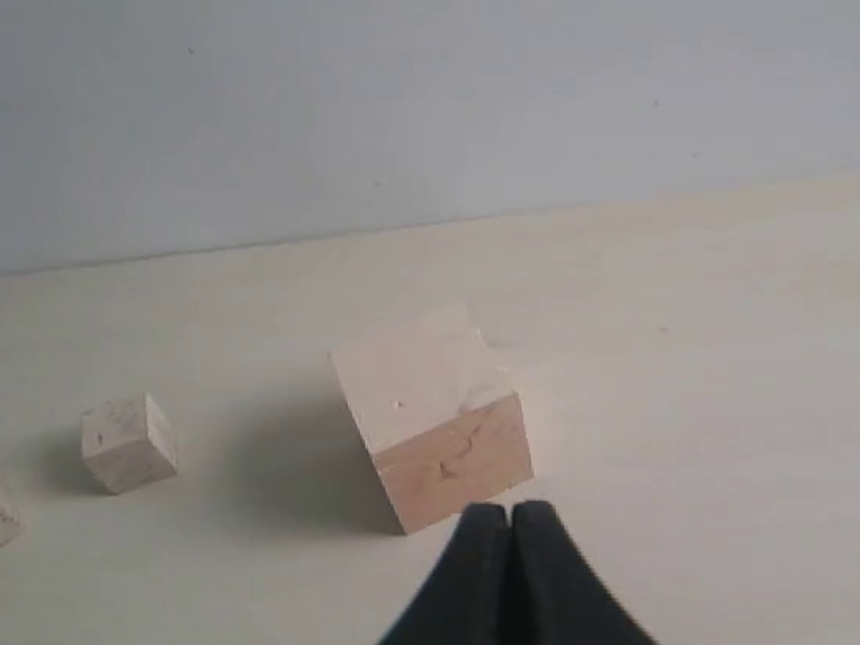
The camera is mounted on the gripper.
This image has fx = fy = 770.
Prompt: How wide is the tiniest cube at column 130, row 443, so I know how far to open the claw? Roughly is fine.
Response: The real width of the tiniest cube at column 130, row 443 is roughly 5cm.

